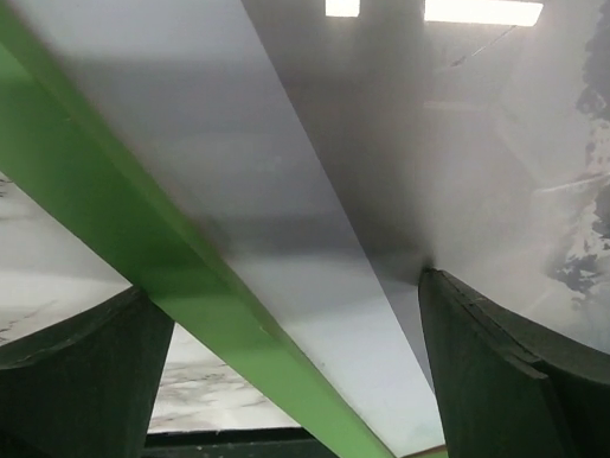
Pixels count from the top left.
the spot at pixel (148,193) to the spot at pixel (393,133) dist (meters) = 0.060
the spot at pixel (238,113) range from camera (meters) = 0.103
the spot at pixel (148,250) ↔ the spot at pixel (238,113) distance (meters) = 0.044
the spot at pixel (393,133) distance from lens (meters) = 0.110
the spot at pixel (148,193) camera depth (meters) = 0.112
foreground pick, the spot at pixel (584,247) vs the spot at pixel (191,420) = spot at pixel (584,247)
estimated depth of the spot at pixel (148,250) (meters) = 0.121
